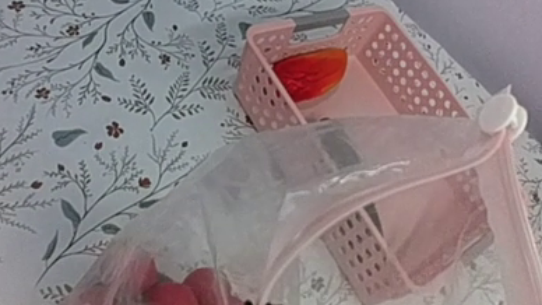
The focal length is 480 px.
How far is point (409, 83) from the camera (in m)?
0.548
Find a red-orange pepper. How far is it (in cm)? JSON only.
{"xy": [309, 74], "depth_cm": 50.9}
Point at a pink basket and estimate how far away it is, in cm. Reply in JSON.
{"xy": [390, 81], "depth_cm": 57.3}
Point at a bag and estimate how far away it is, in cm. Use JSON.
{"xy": [433, 300], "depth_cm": 39.4}
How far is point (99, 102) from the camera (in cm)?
44.9
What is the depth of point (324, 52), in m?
0.533
